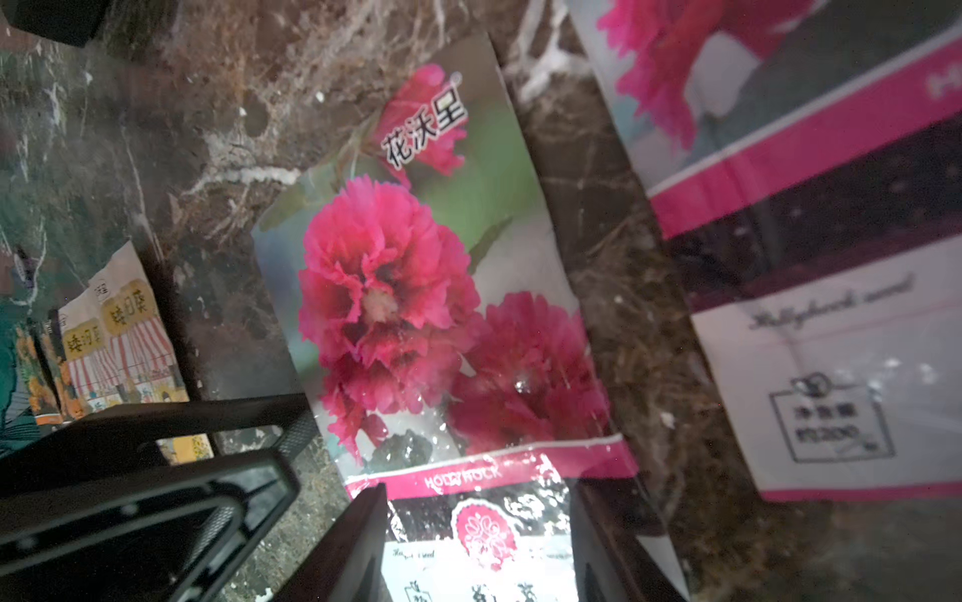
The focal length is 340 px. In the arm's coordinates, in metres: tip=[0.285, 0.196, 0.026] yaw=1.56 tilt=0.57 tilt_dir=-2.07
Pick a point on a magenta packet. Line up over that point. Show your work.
Magenta packet: pixel (417, 312)
Spot straight below the gripper: (492, 482)
Gap right in the picture ≈ -0.025 m
Gap up in the picture ≈ 0.046 m
Picture right, in the arm's axes = (cos(yaw), sin(yaw)) = (cos(1.56), sin(1.56)) = (0.011, 1.000)
Picture up, in the arm's axes = (-sin(yaw), cos(yaw)) = (-1.000, 0.011)
Move = gap right × picture right + gap up × picture up = -0.025 × (0.011, 1.000) + 0.046 × (-1.000, 0.011) = (-0.046, -0.024) m
Goal = tip + move = (0.285, 0.196) + (-0.046, -0.024) = (0.239, 0.172) m
Length of the move = √((-0.046)² + (-0.024)²) = 0.052 m
Lined up to begin with (within 0.02 m)? 0.052 ≥ 0.02, so no
